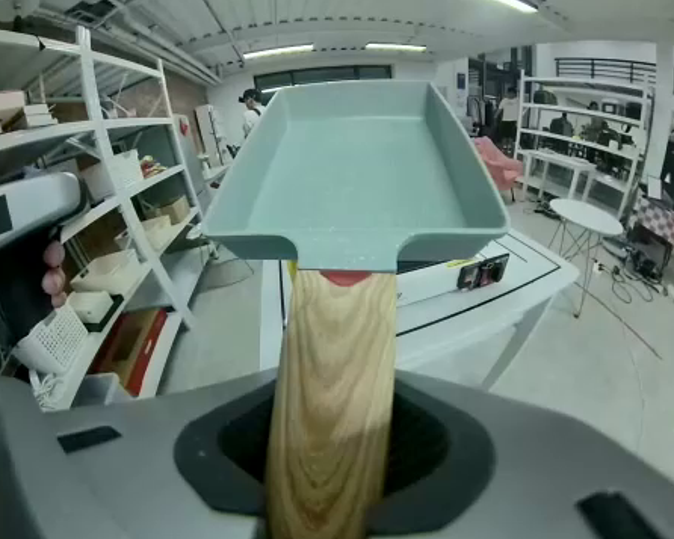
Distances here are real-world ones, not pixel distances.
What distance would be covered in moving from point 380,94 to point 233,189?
0.445ft

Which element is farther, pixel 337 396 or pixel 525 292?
pixel 525 292

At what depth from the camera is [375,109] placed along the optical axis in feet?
0.53

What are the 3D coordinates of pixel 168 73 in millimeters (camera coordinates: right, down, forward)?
(-2814, -3222, 2491)

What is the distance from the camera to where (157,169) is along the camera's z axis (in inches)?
53.81

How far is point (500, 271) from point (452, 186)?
40.4 centimetres

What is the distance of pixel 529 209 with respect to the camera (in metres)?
2.52

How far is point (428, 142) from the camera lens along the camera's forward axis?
0.15 meters

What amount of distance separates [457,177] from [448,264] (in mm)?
321

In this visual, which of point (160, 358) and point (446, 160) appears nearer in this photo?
point (446, 160)

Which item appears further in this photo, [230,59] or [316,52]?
[316,52]

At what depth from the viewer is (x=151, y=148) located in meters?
1.64

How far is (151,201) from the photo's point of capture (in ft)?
6.19

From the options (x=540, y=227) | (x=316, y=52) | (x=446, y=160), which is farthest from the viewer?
(x=316, y=52)

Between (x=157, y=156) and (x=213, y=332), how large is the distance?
175.0cm

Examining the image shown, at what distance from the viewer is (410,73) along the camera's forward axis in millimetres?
4248

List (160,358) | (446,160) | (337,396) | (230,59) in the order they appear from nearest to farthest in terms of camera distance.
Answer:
(337,396), (446,160), (160,358), (230,59)

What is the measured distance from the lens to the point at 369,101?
6.20 inches

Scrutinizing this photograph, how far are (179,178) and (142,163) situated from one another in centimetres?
61.8

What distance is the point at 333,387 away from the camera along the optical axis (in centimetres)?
7.8

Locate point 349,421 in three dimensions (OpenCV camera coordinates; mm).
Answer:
(5, 56, 75)

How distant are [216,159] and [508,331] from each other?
5133 millimetres

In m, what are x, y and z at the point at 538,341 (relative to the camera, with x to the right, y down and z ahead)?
(1.253, 0.468, 1.125)
